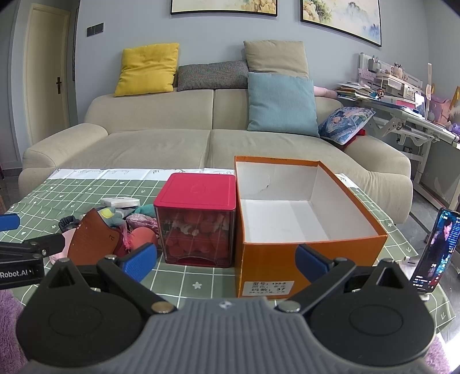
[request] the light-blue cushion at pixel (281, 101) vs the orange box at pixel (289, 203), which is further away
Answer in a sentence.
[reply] Of the light-blue cushion at pixel (281, 101) and the orange box at pixel (289, 203), the camera is farther from the light-blue cushion.
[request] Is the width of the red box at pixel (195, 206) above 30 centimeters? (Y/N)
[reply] N
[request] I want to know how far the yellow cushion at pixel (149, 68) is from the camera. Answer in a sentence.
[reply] The yellow cushion at pixel (149, 68) has a depth from the camera of 122.8 centimeters.
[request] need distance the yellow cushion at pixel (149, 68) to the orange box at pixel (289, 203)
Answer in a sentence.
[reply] Measured in 3D, the distance from the yellow cushion at pixel (149, 68) to the orange box at pixel (289, 203) is 132.5 centimeters.
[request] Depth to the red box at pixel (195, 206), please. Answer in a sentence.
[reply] The red box at pixel (195, 206) appears at a camera distance of 29.0 centimeters.
